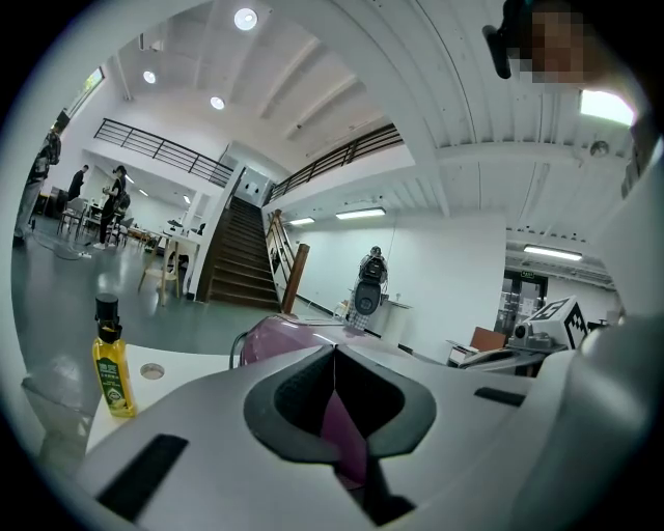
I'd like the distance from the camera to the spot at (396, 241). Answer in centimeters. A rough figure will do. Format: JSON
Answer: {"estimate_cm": 293}
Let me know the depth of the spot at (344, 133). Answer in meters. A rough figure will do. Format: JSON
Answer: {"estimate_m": 4.85}
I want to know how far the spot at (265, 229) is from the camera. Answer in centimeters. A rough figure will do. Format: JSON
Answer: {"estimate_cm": 466}
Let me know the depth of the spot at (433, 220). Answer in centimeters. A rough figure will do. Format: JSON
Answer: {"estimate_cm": 250}
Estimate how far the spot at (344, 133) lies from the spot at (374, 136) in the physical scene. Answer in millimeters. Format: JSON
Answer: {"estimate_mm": 3471}
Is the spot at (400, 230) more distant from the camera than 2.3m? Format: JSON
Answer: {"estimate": true}
